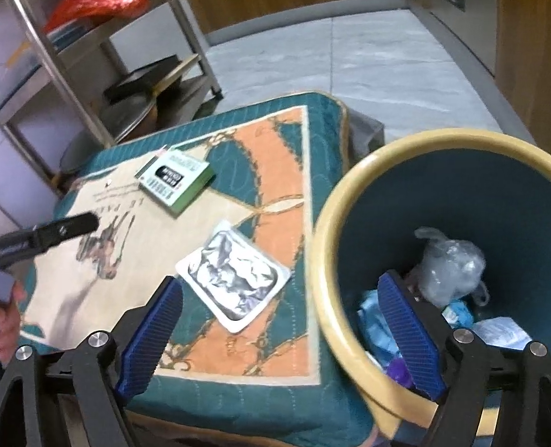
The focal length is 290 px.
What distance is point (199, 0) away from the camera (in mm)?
1278

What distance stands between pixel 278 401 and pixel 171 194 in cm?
24.9

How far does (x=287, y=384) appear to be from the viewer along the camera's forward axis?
18.2 centimetres

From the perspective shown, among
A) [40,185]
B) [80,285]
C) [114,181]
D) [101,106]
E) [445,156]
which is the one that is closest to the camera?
[445,156]

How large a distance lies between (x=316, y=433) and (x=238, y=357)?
8.3cm

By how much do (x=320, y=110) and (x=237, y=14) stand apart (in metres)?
1.45

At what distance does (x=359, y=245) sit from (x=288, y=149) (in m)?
0.14

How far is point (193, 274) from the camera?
0.26 metres

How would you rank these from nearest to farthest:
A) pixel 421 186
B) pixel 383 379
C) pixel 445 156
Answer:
1. pixel 383 379
2. pixel 445 156
3. pixel 421 186

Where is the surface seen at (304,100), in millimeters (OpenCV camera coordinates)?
(40, -168, 377)

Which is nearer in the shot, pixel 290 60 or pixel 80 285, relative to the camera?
pixel 80 285

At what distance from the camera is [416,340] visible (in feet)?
0.27

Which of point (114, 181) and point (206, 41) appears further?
point (206, 41)

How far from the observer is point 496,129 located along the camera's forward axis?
1.725ft

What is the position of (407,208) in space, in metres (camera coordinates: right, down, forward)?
(0.141, -0.014, 0.290)

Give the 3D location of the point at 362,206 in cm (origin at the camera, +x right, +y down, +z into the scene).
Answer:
(7.5, -1.4, 24.6)

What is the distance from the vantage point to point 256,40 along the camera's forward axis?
1338 millimetres

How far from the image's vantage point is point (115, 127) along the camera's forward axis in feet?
1.98

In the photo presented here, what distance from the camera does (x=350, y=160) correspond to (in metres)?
0.39

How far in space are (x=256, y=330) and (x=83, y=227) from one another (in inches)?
6.40

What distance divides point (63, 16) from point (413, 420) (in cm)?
80.2

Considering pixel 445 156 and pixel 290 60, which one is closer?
pixel 445 156

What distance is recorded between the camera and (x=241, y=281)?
23.7 centimetres
